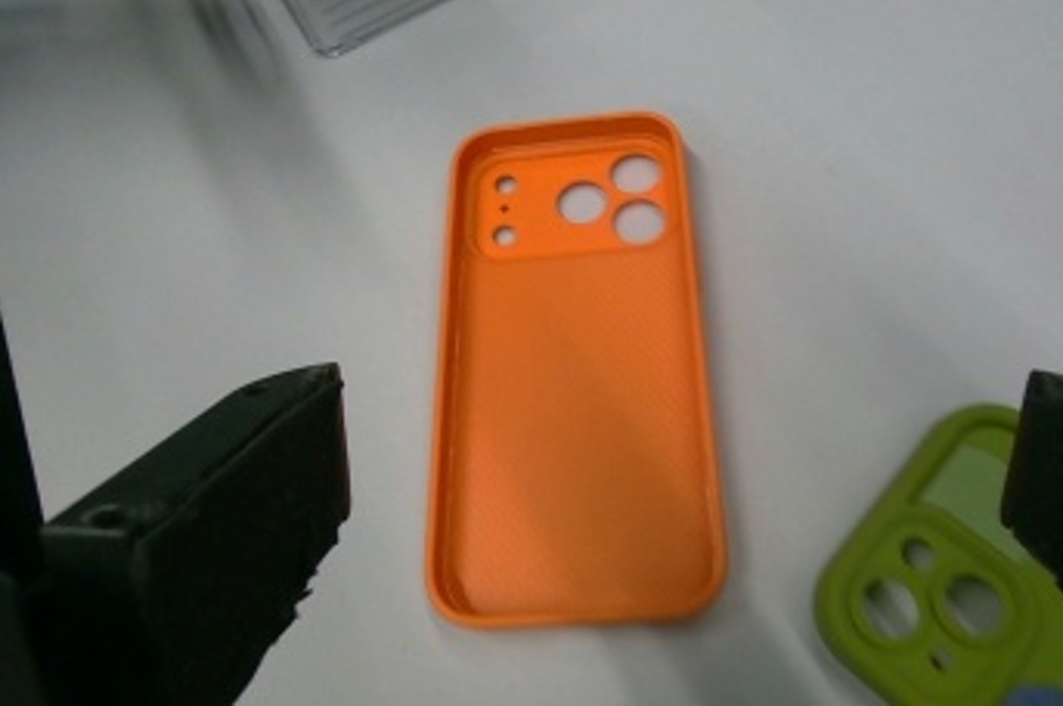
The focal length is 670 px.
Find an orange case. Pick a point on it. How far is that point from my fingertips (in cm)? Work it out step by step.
Where the fingertips would meet: pixel (659, 386), depth ≈ 11.2 cm
Orange case: pixel (577, 382), depth ≈ 19.1 cm
Ahead = object depth - fingertip depth = 19.1 - 11.2 = 7.9 cm
Right of the fingertips ≈ -1.7 cm
Down from the fingertips ≈ 0.5 cm
Distance = √(ahead² + right² + down²) = √(7.9² + (-1.7)² + 0.5²) = 8.1 cm
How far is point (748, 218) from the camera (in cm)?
20.9
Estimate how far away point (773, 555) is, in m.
0.166
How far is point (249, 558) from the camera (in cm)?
6.6
